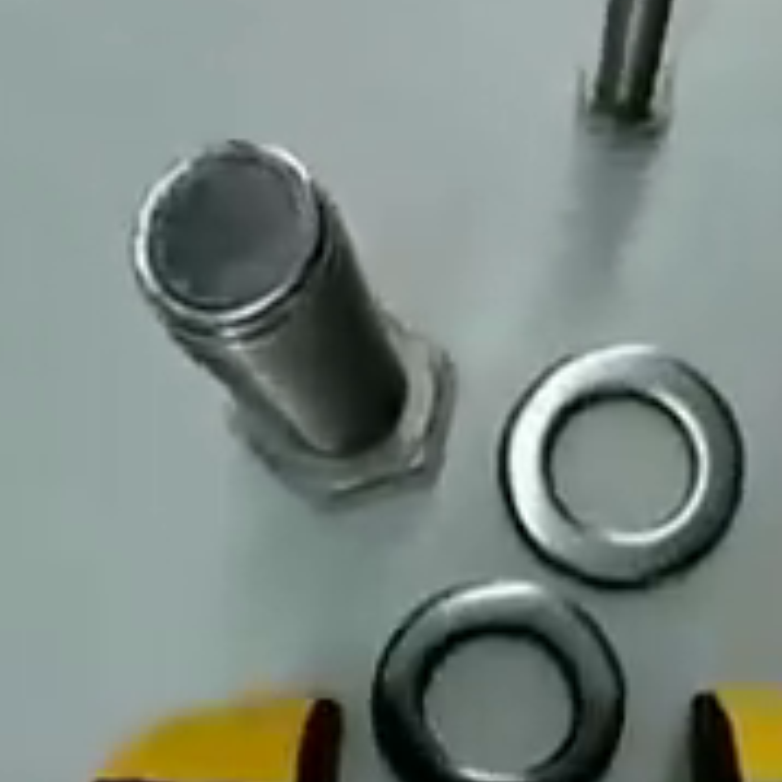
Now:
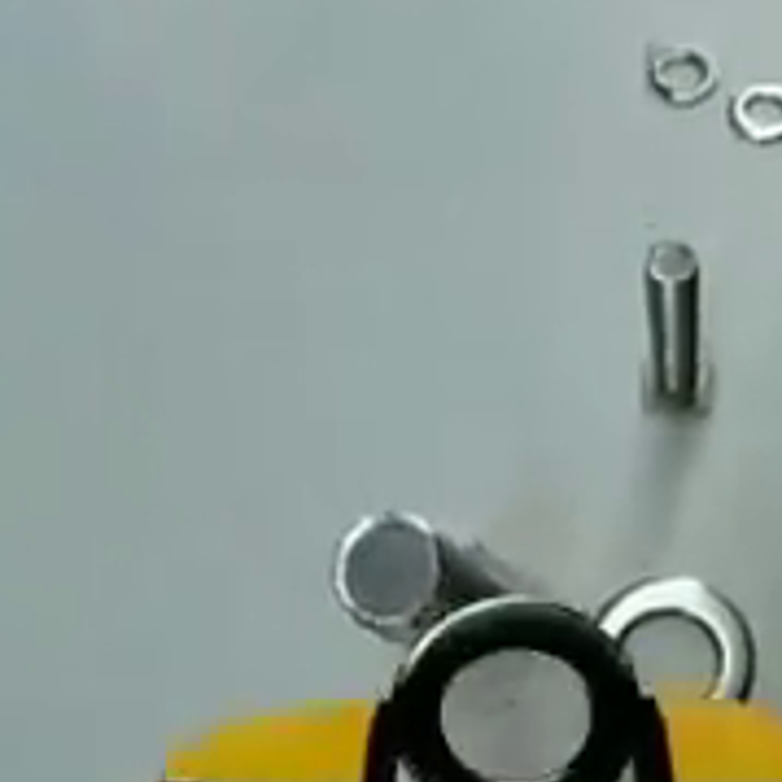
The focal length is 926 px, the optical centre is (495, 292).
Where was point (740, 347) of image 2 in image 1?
[698, 64]
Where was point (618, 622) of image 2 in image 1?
[550, 403]
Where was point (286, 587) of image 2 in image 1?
[93, 362]
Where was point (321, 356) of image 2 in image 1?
[156, 68]
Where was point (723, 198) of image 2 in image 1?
out of view
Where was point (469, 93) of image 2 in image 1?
out of view
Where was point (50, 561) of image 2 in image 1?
out of view
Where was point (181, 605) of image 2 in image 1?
out of view
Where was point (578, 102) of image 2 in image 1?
out of view
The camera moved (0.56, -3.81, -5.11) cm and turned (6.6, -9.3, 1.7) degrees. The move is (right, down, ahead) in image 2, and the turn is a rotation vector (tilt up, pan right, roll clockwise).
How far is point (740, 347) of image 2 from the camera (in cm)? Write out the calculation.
In image 1: (698, 64)
Lens distortion: too large to triangulate
Depth ≈ 21.2 cm
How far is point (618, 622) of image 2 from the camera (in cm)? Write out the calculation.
In image 1: (550, 403)
Lens distortion: too large to triangulate
Depth ≈ 18.8 cm
